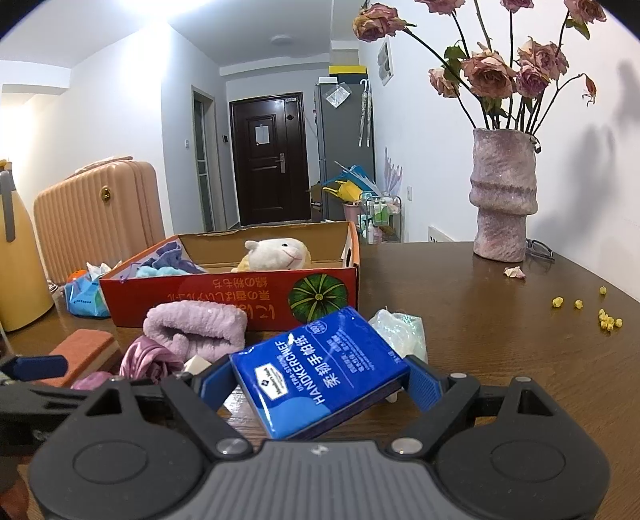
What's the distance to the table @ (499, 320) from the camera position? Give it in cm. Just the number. 29.8
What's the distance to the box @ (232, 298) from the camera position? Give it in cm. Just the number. 29.8
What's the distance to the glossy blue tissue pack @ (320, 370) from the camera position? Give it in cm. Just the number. 12.1
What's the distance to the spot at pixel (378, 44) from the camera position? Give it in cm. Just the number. 180.1
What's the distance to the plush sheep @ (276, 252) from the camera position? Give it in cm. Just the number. 31.6
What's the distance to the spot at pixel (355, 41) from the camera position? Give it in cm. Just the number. 264.7
